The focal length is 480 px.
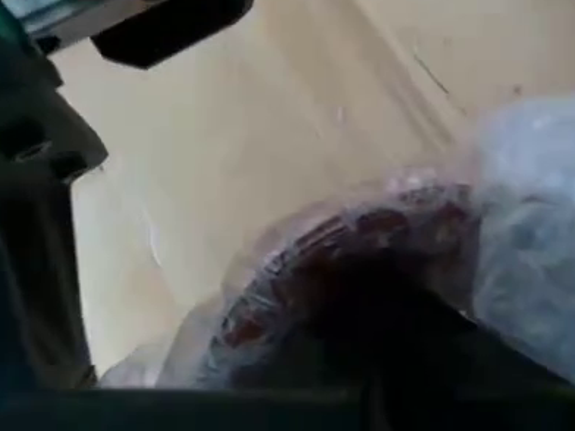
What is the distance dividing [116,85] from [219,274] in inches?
3.77

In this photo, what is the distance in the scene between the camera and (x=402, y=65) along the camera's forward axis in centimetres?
18.3

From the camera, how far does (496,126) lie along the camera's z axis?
0.171 m

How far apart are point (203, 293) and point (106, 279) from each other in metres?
0.043

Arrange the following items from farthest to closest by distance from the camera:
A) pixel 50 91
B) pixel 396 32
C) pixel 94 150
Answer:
1. pixel 396 32
2. pixel 94 150
3. pixel 50 91

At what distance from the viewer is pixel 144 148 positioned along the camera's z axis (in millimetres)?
208

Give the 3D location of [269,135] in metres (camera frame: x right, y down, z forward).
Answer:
(-0.007, -0.032, 0.194)

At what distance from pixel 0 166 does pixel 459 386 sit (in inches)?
2.96

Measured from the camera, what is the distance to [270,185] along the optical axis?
192 millimetres

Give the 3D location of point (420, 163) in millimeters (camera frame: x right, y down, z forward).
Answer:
(51, -20, 178)

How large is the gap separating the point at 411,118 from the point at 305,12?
63 millimetres

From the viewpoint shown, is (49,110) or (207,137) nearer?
(49,110)

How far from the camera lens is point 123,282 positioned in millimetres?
204

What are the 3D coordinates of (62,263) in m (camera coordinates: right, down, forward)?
(-0.040, 0.008, 0.089)

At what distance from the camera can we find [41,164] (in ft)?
0.291

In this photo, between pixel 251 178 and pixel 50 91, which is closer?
pixel 50 91

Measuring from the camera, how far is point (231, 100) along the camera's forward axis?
0.200 meters

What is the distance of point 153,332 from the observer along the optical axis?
199 mm

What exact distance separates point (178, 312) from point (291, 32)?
12.3 cm

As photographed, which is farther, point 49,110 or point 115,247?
point 115,247

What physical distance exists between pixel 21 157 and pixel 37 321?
0.089ft

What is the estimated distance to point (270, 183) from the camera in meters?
0.192

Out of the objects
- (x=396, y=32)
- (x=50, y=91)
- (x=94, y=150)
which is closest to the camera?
(x=50, y=91)
